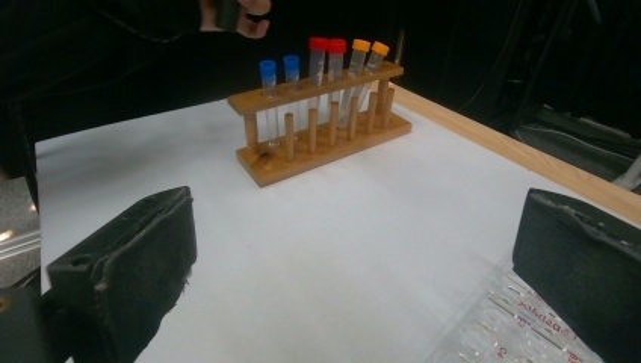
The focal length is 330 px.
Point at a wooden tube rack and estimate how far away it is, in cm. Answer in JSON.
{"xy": [321, 144], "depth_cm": 41.6}
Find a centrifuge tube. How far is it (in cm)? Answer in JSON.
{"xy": [268, 64], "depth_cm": 34.2}
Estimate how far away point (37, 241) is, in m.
1.142
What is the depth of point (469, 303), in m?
0.260
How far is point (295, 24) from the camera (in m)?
1.215
